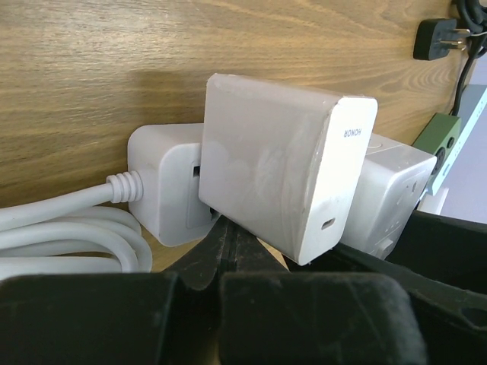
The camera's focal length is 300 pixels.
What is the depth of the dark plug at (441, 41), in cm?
27.6
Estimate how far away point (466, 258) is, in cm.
14.3
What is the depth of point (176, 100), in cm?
14.3
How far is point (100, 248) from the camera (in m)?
0.130
